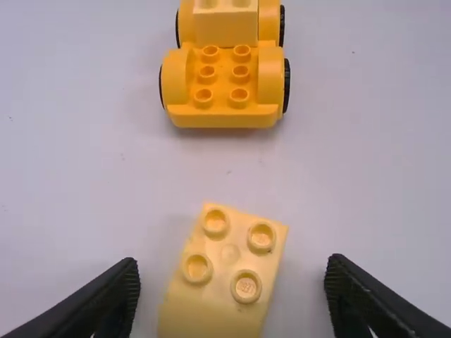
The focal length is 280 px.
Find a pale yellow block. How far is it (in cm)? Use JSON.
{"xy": [231, 264], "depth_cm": 8.9}
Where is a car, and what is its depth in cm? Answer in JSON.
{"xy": [225, 115], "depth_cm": 12.3}
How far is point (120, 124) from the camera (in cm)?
15.0
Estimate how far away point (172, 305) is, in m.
0.085
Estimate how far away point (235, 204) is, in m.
0.122
